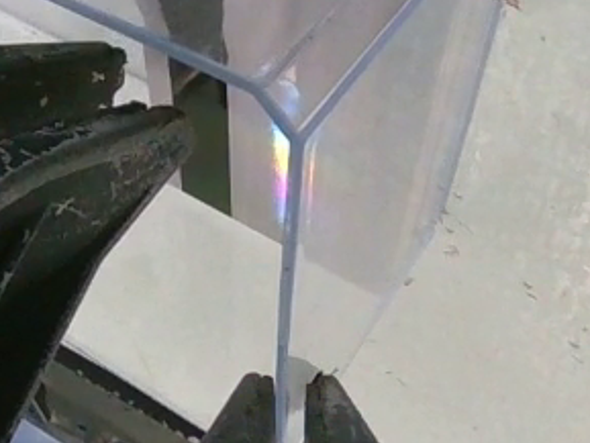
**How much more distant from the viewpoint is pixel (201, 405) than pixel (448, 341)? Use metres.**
0.129 m

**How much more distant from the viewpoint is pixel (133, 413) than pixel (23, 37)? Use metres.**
0.172 m

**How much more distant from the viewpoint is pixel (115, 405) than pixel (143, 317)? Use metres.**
0.091 m

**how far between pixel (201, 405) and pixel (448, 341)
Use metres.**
0.155 m

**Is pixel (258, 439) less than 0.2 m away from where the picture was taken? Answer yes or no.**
Yes

